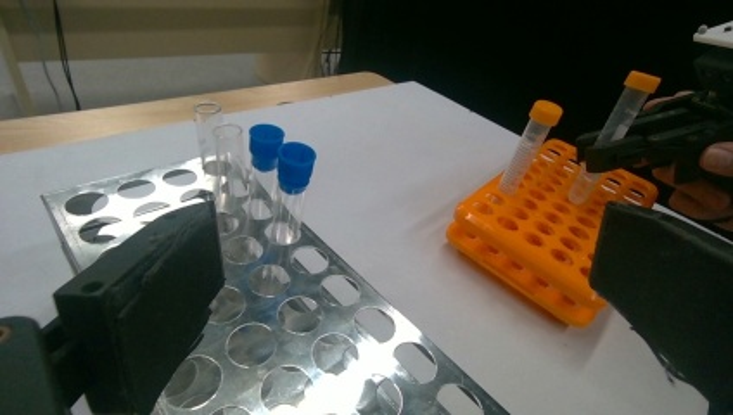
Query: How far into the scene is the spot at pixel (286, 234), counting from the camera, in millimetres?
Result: About 199 mm.
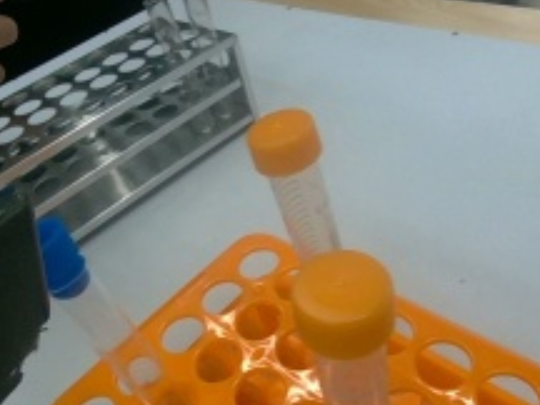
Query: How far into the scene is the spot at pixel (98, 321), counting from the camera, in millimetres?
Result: About 162 mm.
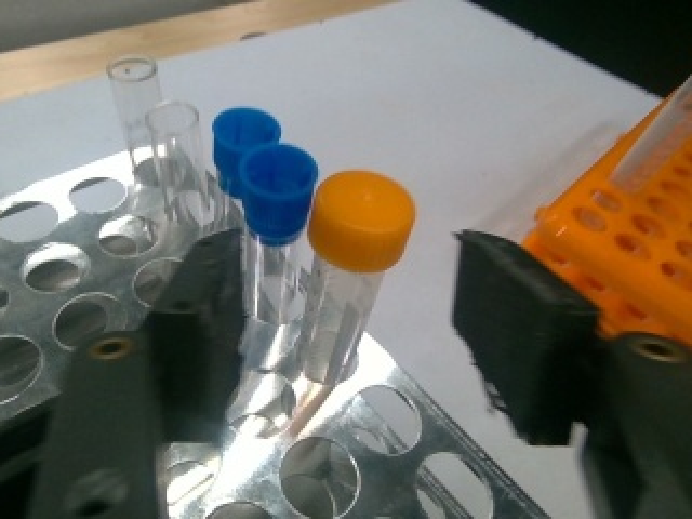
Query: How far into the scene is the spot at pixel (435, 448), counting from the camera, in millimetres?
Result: About 123 mm.
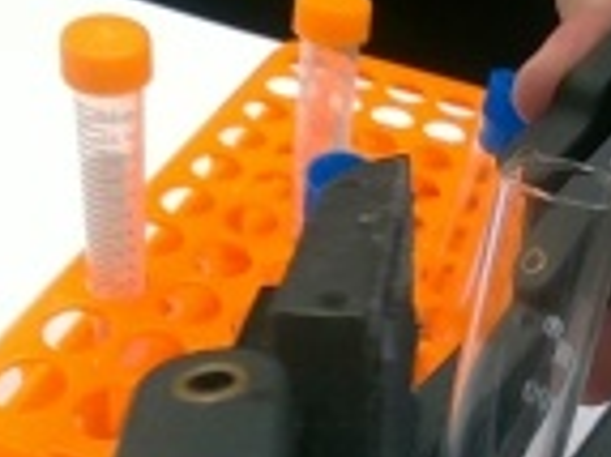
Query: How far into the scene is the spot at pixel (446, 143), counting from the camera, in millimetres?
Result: About 362 mm.
